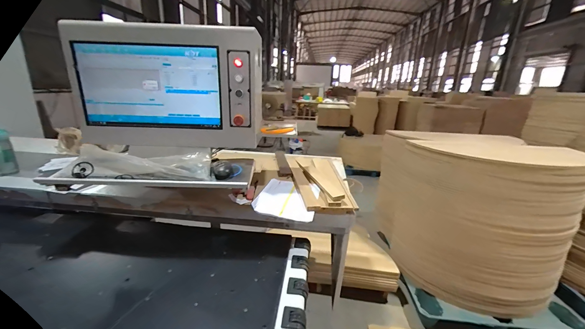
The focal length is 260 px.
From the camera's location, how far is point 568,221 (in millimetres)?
1387

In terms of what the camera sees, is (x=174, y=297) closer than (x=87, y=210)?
Yes

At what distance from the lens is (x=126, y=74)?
32.95 inches

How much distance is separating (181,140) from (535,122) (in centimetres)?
264.7

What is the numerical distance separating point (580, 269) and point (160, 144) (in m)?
2.60

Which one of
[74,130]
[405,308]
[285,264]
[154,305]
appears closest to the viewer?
[154,305]

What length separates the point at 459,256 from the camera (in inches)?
62.97

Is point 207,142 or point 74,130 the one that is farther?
point 74,130

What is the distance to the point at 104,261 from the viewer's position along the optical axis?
0.77 m

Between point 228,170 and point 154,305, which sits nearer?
point 154,305

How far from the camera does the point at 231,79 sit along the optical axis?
873 mm

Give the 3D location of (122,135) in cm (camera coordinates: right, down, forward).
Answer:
(-61.1, -10.4, 92.1)

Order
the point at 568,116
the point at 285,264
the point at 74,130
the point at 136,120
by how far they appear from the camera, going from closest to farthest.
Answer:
the point at 285,264, the point at 136,120, the point at 74,130, the point at 568,116

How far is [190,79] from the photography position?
86.9cm

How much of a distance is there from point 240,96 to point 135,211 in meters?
0.57

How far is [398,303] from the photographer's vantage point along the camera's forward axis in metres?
1.72

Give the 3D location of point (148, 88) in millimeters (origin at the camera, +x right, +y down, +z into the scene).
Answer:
(-490, -259, 875)

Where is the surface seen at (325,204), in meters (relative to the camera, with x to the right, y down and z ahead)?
(0.111, 0.136, 0.870)

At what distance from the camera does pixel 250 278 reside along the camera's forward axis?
0.73 meters

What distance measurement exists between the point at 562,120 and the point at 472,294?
5.095ft

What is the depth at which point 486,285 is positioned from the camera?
58.63 inches

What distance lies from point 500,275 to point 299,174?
1345 mm

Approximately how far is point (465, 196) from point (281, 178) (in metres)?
1.26
